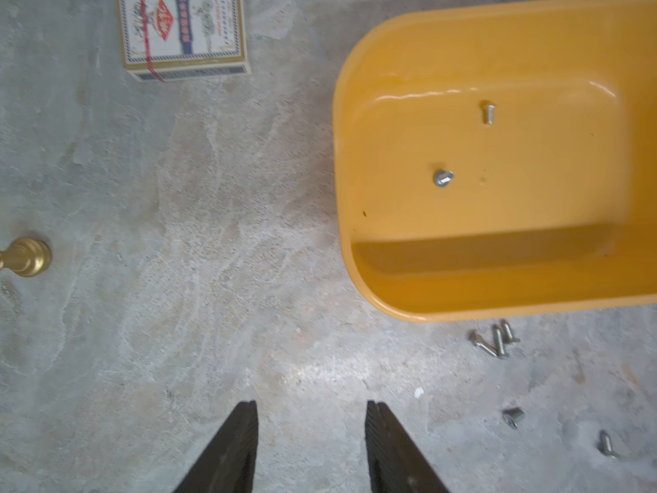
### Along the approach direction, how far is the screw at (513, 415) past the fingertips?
The screw at (513, 415): 9 cm.

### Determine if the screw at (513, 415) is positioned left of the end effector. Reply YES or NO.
NO.

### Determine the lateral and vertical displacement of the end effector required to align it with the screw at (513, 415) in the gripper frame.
To line the gripper up with the screw at (513, 415) in its own frame, it should move 17 cm to the right and 13 cm down.

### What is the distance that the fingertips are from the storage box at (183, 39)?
23 cm away.

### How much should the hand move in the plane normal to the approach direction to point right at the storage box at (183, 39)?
You'd move 9 cm to the left and 12 cm up.

